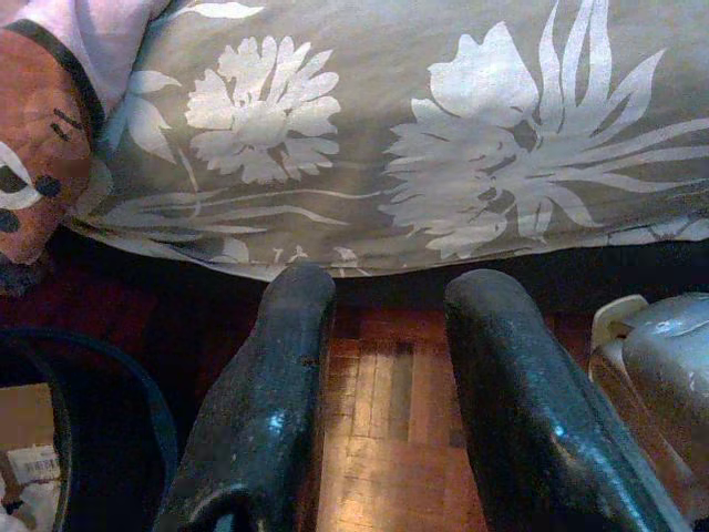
From where this photo was taken, how far away is the wooden parquet floor at column 382, row 399? Roughly is fine. Tell me briefly.
Answer: Somewhere near 618 mm.
If you measured from the camera, would point column 142, row 174 or point column 352, row 39 be closer? Answer in a sentence.
Answer: Pretty sure it's point column 352, row 39.
camera to point column 276, row 390 distance pls
Roughly is fine. Tell me briefly.
Answer: Approximately 60 mm.
